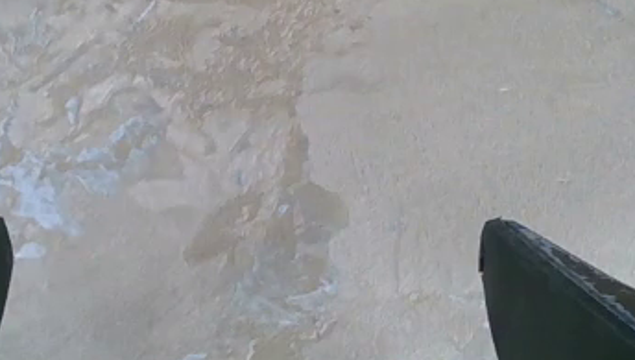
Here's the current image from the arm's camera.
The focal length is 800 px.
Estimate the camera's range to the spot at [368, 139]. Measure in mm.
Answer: 248
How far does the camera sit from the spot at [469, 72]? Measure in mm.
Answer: 262
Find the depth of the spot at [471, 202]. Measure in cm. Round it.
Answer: 24
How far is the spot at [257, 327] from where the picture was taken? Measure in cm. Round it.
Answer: 22
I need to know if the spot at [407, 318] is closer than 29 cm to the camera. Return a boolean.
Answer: True
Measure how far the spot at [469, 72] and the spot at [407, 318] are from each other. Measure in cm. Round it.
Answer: 9
